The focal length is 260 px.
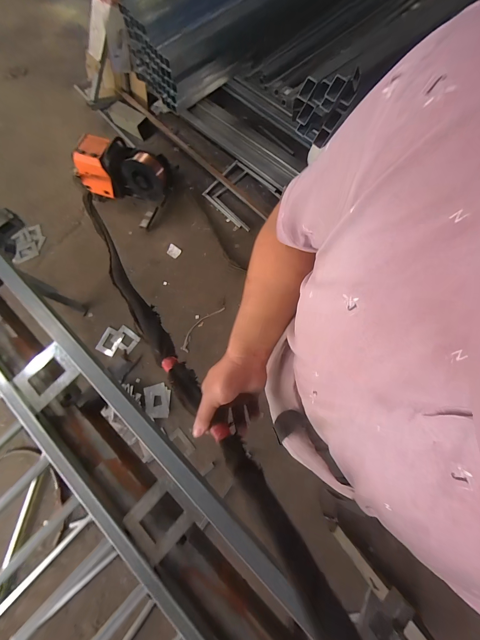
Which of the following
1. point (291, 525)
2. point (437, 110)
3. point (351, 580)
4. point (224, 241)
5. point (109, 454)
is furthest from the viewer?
point (224, 241)

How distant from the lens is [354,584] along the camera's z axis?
1.059 meters

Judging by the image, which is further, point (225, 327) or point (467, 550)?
point (225, 327)

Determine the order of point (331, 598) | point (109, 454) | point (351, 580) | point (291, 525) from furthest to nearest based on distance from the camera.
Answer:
point (351, 580), point (109, 454), point (291, 525), point (331, 598)

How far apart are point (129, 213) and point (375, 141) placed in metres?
1.777

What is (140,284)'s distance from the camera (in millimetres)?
1522

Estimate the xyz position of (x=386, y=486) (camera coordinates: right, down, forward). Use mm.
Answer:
(141, 159, 246)

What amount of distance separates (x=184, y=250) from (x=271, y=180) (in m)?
0.734

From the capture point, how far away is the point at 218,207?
1.693m

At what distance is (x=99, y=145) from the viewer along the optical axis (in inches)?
57.36

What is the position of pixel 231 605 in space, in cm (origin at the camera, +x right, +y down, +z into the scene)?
(-1.8, 60.9, 54.7)

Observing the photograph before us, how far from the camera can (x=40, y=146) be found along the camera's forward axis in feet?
6.479

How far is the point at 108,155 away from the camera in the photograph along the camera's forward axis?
1378mm

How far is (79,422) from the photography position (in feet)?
2.238

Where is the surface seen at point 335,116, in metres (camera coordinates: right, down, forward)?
(0.303, -0.648, 0.818)

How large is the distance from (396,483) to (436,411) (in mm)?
95

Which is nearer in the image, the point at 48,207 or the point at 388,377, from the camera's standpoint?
the point at 388,377

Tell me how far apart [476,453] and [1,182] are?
107.53 inches

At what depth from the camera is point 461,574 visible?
0.217 metres

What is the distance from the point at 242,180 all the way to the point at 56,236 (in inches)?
48.57

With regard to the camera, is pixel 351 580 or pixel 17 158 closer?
pixel 351 580

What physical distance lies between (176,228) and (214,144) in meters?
0.727

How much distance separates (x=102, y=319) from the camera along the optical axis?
152.7cm
